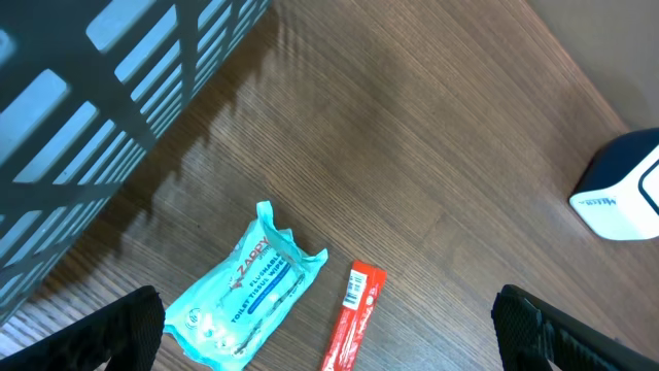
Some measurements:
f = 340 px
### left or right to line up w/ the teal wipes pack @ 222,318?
Left

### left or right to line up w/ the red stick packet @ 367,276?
Right

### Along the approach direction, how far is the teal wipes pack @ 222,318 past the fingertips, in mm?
Around 106 millimeters

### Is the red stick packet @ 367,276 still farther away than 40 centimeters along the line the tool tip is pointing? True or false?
False

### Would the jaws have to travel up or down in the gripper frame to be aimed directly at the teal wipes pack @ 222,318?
Down

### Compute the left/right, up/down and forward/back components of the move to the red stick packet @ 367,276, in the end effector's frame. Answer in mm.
34 millimeters to the right / 140 millimeters down / 171 millimeters forward

